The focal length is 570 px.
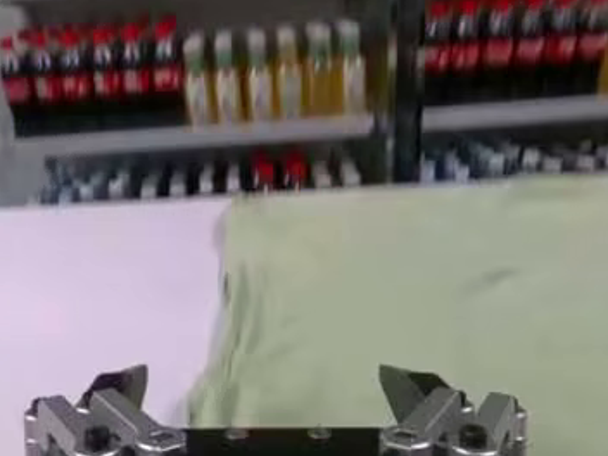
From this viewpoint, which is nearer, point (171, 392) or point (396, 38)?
point (171, 392)

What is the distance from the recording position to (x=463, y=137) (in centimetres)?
135.7

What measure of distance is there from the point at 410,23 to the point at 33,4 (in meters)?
0.823

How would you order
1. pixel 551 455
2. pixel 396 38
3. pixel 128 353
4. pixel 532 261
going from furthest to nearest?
pixel 396 38
pixel 532 261
pixel 128 353
pixel 551 455

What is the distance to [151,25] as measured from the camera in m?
1.231

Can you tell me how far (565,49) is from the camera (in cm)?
125.6

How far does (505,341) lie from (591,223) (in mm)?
184

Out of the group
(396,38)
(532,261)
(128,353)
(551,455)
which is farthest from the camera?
(396,38)

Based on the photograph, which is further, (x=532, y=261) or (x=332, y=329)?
(x=532, y=261)

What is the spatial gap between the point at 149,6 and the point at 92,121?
288 mm

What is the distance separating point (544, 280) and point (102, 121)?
1064mm

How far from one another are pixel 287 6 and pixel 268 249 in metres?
0.968

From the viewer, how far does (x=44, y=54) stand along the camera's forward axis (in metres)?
1.179

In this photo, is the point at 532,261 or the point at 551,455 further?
the point at 532,261

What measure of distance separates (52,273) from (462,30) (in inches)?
41.24

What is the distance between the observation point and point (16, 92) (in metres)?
1.188

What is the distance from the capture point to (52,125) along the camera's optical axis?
4.031 ft

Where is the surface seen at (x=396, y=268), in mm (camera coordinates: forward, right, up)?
(434, 67, -30)

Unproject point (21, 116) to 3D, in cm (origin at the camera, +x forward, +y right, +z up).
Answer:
(121.9, -63.7, 25.2)

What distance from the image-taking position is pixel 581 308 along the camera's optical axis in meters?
0.387

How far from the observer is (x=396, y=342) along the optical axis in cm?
35.6

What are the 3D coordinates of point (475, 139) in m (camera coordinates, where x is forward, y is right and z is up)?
(1.379, 0.391, 0.204)

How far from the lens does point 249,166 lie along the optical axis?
1.358 m
